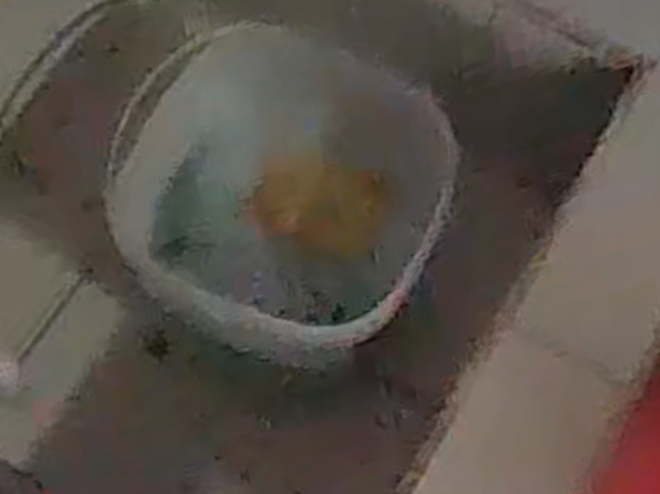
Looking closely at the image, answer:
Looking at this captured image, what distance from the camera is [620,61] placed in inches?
31.63

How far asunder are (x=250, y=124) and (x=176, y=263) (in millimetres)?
116

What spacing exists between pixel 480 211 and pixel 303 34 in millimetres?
182

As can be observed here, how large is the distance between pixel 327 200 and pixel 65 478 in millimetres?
280

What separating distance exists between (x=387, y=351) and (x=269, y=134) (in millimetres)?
180

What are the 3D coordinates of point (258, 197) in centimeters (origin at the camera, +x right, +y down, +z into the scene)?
(-5.3, -3.7, 88.1)

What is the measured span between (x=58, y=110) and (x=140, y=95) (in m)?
0.15

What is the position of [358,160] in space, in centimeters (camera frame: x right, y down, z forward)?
(2.0, -6.3, 86.1)

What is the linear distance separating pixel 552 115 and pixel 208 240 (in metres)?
0.26

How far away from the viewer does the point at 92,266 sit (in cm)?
97.0

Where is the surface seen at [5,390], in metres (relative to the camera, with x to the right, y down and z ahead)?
(-0.241, 0.107, 0.877)

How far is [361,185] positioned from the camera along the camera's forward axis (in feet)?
2.83

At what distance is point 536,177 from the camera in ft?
2.66

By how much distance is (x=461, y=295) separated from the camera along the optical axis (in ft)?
2.75

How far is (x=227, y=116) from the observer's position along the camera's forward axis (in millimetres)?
878

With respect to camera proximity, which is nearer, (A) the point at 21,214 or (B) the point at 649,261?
(B) the point at 649,261

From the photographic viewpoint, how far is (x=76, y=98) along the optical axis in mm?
959

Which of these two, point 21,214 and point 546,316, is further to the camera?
point 21,214

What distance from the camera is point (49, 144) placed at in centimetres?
94.8

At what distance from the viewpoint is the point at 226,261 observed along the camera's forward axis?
0.88 metres

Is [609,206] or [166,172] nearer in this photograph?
[609,206]
